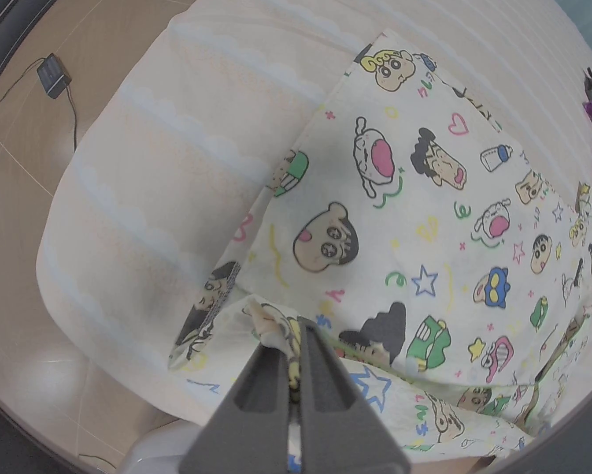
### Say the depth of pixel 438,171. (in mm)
170 mm

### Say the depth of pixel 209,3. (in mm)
142 mm

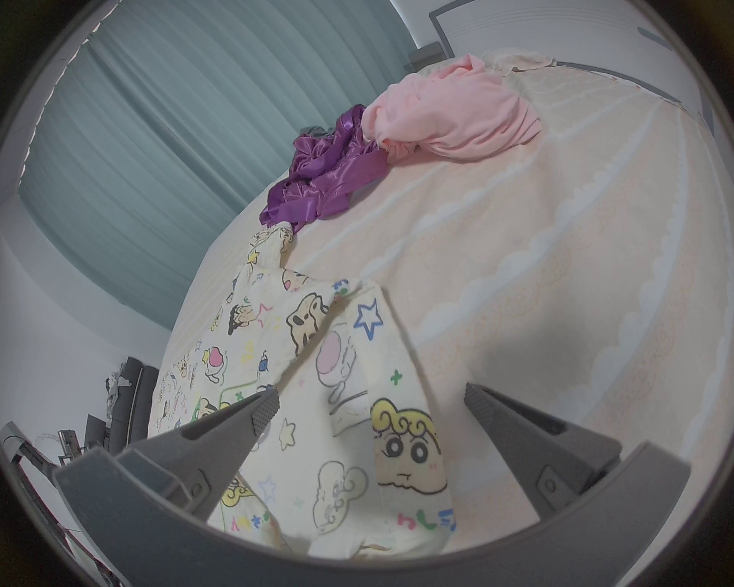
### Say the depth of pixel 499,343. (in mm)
86 mm

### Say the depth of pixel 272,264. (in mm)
242 mm

